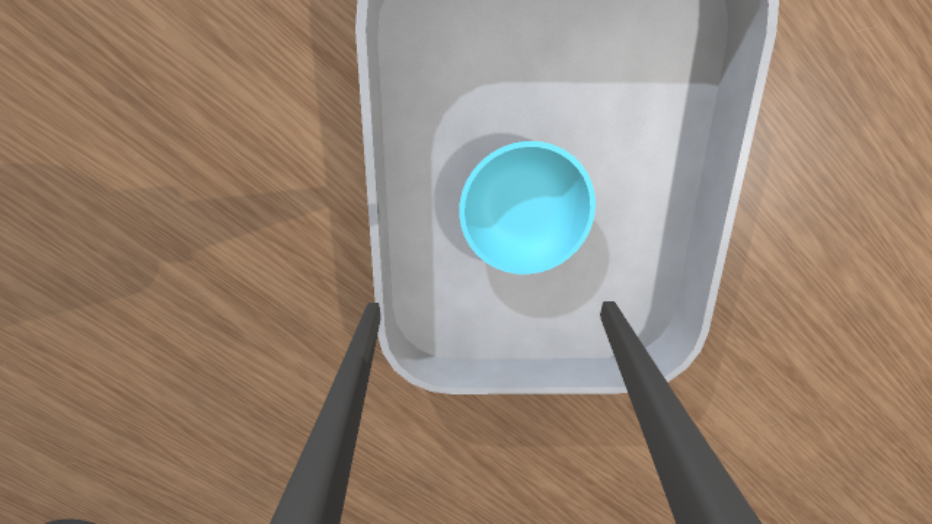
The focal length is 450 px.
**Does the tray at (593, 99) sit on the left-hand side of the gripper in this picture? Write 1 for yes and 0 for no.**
0

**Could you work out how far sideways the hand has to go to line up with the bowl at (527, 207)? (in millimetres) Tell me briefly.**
Estimate: 30 millimeters to the right.

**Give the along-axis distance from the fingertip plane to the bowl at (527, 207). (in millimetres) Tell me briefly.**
125 millimeters along the approach axis.

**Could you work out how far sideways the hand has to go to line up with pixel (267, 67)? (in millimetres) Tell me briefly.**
Probably 113 millimeters to the left.

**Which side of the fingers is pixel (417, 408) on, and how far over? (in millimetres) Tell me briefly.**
42 millimeters to the left to line up with pixel (417, 408).

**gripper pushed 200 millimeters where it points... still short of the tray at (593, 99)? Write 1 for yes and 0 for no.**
0

